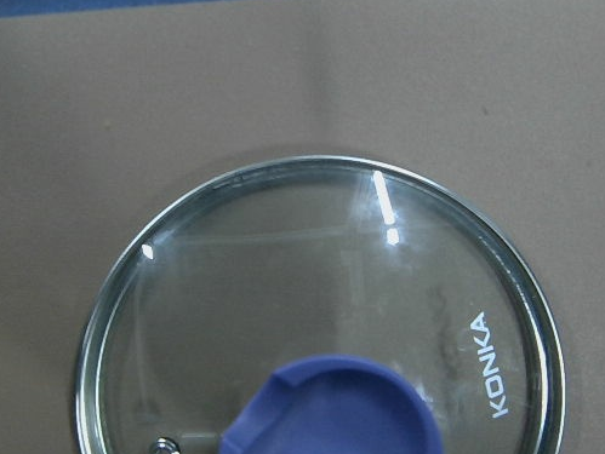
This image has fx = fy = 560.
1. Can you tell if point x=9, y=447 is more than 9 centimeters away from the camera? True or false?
True
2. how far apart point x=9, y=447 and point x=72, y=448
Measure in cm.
2.3
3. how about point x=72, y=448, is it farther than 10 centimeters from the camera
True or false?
True
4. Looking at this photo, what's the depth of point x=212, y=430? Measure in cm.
20.6
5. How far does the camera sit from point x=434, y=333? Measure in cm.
20.9
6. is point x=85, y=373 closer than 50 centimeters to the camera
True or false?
True
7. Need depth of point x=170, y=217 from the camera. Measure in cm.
20.1
